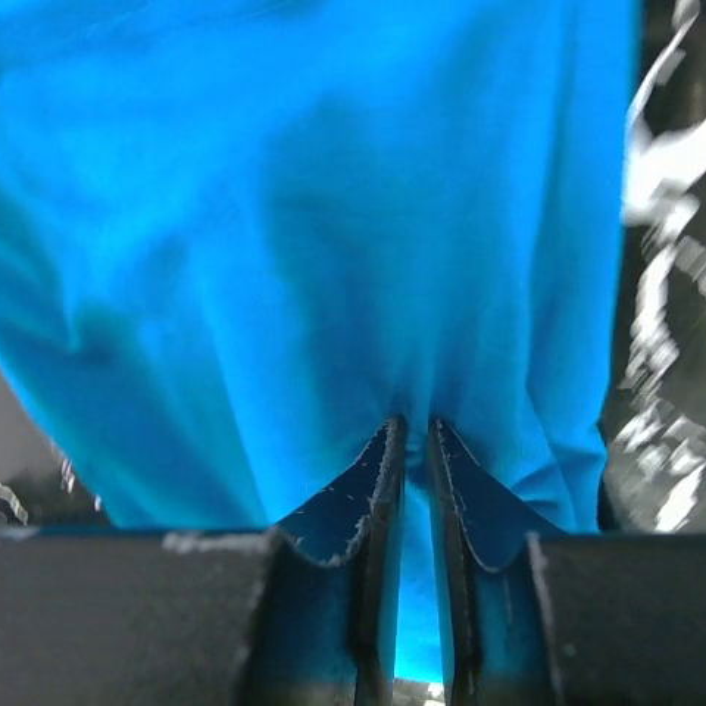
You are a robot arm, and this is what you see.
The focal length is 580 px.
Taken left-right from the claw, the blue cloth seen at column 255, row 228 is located 3.5 cm to the left.
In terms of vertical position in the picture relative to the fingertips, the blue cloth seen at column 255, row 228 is further up.
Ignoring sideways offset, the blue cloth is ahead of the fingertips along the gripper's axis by 2.3 cm.
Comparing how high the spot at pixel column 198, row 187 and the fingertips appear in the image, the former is higher.
